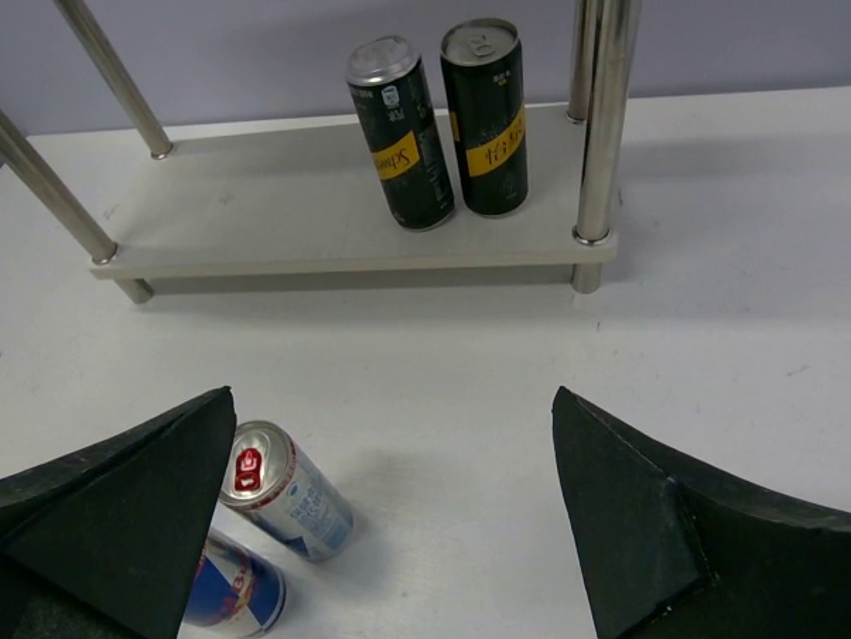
Operator: pointing line of jaws within 0.9 inches of the dark can at column 388, row 81
Yes or no?
Robot: no
Operator: Teleop check — nudging the hand 20 inches forward, would it still be short of the dark can at column 388, row 81? Yes or no?
Robot: no
Operator: How far left or right of the fingertips is the blue-silver can at column 236, row 600, in inches?
Robot: left 3.9 inches
